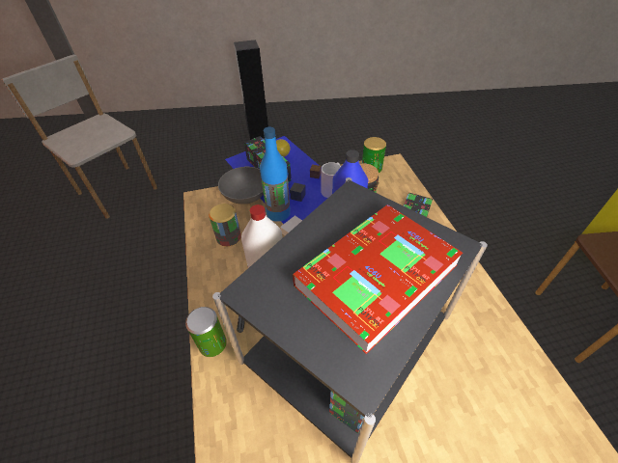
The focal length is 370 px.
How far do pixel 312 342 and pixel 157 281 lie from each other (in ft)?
5.850

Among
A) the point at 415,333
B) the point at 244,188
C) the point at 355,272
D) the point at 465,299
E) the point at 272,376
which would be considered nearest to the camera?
the point at 415,333

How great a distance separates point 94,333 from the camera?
75.01 inches

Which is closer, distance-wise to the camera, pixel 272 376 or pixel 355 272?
pixel 355 272

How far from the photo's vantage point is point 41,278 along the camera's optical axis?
7.049 ft

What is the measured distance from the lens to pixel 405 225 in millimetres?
690

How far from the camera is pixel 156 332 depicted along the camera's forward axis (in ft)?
6.242

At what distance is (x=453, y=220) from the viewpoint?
2.403m

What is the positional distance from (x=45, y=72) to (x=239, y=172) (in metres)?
1.754

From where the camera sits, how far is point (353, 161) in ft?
2.789

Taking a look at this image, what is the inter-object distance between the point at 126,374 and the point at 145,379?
9.9cm

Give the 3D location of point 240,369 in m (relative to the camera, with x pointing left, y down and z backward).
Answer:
(0.154, 0.314, -0.829)

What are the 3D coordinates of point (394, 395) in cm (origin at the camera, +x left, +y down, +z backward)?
(-18.1, 34.8, -77.4)

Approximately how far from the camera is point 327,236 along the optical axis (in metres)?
0.722

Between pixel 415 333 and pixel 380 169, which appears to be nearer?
pixel 415 333

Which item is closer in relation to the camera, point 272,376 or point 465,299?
point 272,376

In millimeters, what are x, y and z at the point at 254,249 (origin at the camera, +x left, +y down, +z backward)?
(113, 37, -760)

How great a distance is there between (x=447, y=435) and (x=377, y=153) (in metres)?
0.826

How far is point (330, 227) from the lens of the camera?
0.739m

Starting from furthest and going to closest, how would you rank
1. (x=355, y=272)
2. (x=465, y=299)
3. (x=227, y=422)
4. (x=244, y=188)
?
(x=244, y=188) → (x=465, y=299) → (x=227, y=422) → (x=355, y=272)

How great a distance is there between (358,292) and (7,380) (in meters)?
2.007

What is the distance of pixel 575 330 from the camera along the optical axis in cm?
186.7

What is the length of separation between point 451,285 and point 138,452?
1557 mm
